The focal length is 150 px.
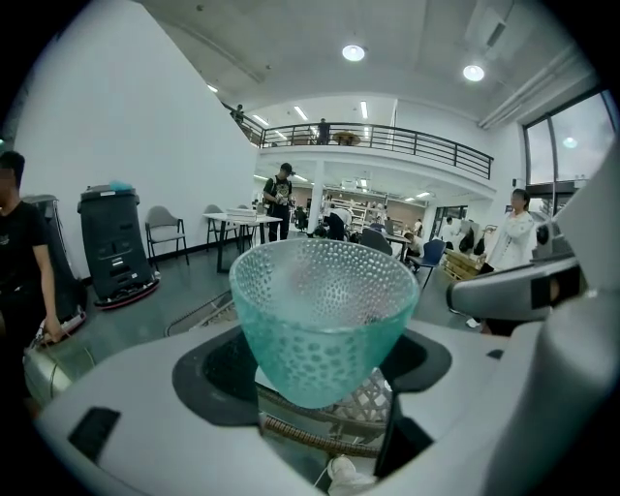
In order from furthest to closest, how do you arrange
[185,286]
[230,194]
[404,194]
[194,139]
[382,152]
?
[404,194]
[382,152]
[230,194]
[194,139]
[185,286]

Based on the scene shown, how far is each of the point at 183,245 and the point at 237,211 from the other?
4.745 ft

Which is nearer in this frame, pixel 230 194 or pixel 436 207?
pixel 230 194

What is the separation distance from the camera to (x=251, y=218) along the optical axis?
1.337m

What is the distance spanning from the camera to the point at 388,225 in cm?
212.4

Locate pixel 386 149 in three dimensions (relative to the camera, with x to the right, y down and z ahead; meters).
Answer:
(1.994, -2.658, 3.289)

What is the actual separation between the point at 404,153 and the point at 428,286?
3380mm

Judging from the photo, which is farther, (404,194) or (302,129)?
(404,194)

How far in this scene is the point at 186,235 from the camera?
1862 millimetres

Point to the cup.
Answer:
[323,315]

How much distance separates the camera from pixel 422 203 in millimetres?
5681

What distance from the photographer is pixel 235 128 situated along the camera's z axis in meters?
2.198

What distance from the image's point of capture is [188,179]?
1696mm

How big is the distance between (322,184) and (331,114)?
431.2 cm

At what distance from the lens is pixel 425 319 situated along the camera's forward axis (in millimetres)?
1339

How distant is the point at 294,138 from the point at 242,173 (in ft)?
9.681

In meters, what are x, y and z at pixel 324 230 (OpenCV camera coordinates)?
(0.325, -0.488, 4.055)

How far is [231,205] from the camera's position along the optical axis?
2693 mm
